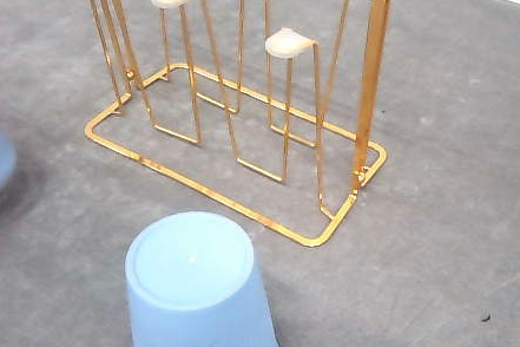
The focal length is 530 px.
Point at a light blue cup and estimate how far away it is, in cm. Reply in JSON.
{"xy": [198, 302], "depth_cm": 22.7}
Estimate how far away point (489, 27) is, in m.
0.606
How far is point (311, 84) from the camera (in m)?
0.514
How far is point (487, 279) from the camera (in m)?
0.379
